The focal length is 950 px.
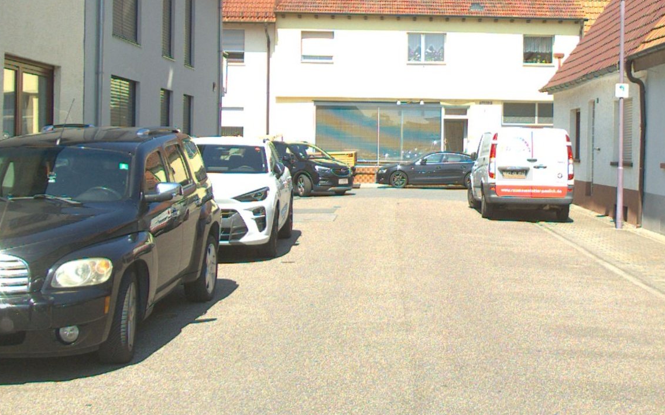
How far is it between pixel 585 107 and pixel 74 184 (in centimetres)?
1762

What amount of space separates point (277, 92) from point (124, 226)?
3159 cm

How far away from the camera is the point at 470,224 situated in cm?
1844

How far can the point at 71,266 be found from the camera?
6.37m

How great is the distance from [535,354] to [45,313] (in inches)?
135

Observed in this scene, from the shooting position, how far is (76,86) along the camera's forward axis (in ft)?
47.8

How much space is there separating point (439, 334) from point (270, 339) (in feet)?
4.41

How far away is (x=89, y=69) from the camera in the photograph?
15.3m

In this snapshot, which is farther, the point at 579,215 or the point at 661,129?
the point at 579,215

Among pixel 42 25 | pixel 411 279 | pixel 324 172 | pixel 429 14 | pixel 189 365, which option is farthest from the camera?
pixel 429 14

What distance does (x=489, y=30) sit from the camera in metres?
37.6

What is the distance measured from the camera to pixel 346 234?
16434mm

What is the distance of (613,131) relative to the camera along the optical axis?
815 inches

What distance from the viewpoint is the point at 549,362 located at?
266 inches

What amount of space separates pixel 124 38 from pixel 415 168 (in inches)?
763

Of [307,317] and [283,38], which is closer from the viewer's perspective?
[307,317]

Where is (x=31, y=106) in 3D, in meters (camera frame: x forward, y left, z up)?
(14.22, 4.37, 1.42)

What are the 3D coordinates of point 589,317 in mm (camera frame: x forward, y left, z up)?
(8599, -2362, -967)

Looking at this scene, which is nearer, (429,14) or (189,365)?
(189,365)

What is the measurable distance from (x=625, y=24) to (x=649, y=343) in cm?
1558

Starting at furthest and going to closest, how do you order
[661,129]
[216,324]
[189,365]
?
1. [661,129]
2. [216,324]
3. [189,365]

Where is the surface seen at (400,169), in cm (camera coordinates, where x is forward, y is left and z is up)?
(3554, -254, 134)

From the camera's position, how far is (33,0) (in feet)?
41.8
